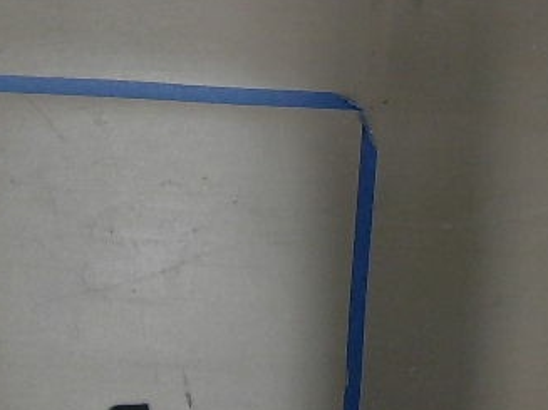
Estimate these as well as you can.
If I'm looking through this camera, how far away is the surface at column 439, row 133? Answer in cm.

Close to 45.4cm.

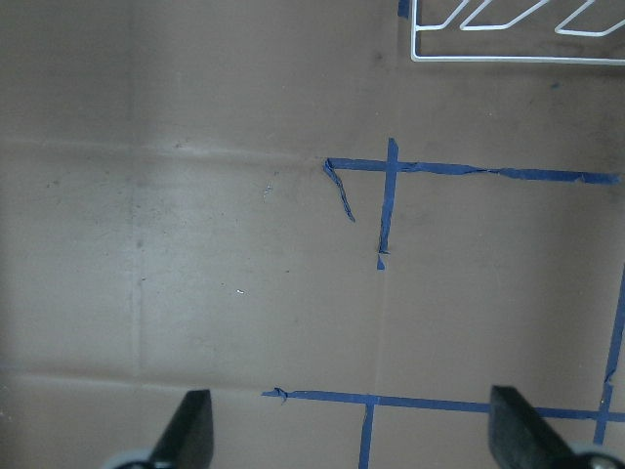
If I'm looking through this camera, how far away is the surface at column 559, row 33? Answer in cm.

Close to 41.0cm.

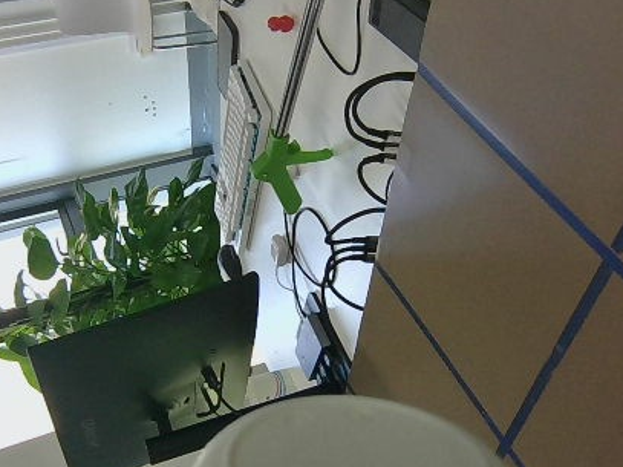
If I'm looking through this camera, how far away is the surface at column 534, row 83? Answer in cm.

Close to 48.8cm.

